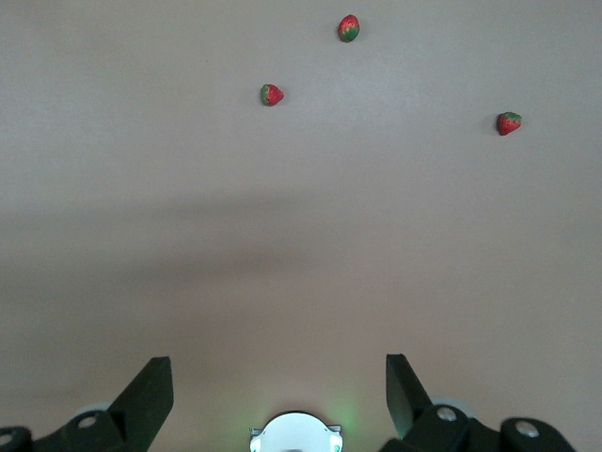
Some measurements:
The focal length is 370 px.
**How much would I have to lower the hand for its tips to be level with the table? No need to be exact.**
The tool tip's height over the table is 48 cm.

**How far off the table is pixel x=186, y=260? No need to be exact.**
Relative to the table, the height of pixel x=186, y=260 is 0 cm.

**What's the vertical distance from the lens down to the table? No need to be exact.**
The lens's height over the table is 63 cm.

